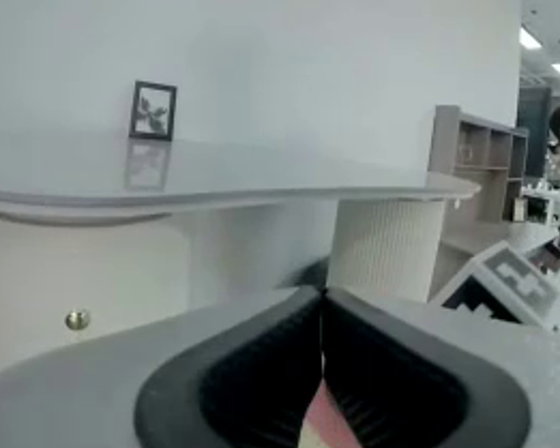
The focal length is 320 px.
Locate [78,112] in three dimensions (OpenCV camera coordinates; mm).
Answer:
(-510, -249, 715)

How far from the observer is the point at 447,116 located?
4.130ft

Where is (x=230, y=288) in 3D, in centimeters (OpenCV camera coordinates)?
(-16.0, 21.1, 108.3)

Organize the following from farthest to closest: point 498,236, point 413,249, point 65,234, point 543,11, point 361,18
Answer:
point 543,11 > point 498,236 > point 361,18 > point 413,249 > point 65,234

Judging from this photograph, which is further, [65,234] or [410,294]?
[410,294]

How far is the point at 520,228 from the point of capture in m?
1.51

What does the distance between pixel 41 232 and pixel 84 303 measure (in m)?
0.10

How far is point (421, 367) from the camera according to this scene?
0.07 meters

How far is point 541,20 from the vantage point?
2.51 meters

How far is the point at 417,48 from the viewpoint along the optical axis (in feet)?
3.76

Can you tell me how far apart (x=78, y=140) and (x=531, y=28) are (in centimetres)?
468.6

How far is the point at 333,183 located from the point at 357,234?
0.889 ft

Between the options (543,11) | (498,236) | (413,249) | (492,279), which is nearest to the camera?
(492,279)

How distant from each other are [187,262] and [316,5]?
0.89m

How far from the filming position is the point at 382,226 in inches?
28.64

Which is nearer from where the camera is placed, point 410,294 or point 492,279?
point 492,279

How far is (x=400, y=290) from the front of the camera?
785 millimetres

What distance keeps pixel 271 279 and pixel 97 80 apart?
32.02 inches

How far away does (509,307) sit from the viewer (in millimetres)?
167

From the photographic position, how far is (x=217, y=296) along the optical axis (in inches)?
42.19

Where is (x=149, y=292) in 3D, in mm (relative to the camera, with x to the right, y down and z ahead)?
(-179, 99, 451)

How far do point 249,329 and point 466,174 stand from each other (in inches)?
66.95

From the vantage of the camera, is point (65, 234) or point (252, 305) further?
point (65, 234)
